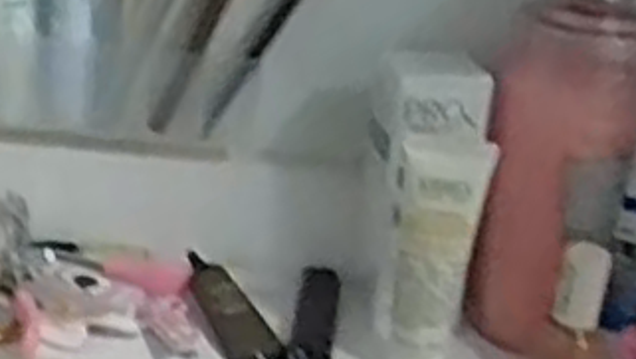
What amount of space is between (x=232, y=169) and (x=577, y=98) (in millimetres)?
172

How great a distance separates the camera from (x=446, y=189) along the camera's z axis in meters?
0.505

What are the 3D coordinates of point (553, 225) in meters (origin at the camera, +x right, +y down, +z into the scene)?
(0.102, 0.020, 0.534)

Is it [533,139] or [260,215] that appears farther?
[260,215]

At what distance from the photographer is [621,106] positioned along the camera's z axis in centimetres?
52.4

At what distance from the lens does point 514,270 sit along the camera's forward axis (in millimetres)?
552

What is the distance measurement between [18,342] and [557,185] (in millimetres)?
243

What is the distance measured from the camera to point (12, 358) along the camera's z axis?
506 millimetres

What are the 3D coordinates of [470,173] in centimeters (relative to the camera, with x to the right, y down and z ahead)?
(6.3, -0.3, 50.3)

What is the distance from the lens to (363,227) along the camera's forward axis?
1.907ft

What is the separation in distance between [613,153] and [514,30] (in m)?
0.070

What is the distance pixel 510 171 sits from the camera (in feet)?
1.798

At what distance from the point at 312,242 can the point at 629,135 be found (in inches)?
6.47

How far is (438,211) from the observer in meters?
0.506

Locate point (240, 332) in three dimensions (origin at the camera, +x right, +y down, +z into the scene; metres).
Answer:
(-0.035, 0.070, 0.547)

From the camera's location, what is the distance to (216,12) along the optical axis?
558 mm

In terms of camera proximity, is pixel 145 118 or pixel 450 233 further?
pixel 145 118

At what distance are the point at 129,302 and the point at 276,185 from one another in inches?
4.02

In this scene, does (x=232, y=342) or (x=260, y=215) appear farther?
(x=260, y=215)

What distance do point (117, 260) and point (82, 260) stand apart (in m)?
0.020

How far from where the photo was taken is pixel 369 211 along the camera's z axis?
0.577m
